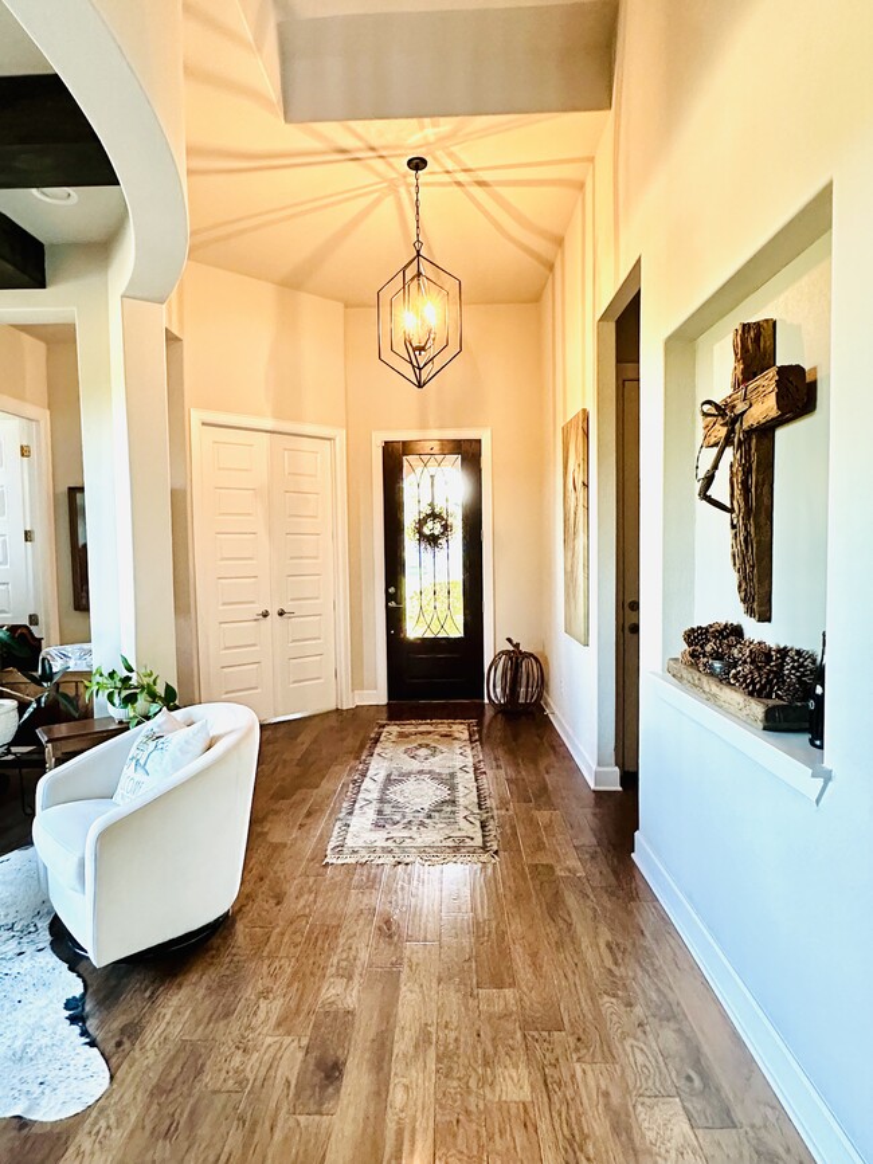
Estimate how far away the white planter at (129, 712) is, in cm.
327.0
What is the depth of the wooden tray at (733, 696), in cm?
170.5
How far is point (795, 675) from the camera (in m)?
1.69
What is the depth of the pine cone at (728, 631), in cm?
212.9
